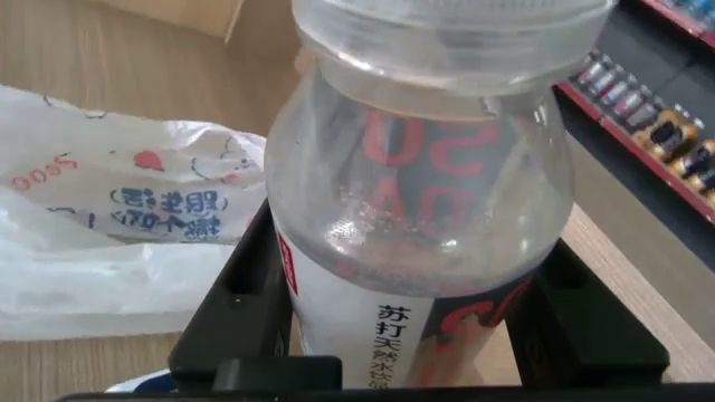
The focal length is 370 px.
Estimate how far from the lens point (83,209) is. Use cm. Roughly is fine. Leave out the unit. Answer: 31
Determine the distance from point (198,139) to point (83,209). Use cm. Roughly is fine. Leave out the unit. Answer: 13
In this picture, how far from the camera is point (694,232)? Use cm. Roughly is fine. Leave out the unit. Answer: 163
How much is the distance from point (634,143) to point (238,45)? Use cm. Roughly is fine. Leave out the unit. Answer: 174
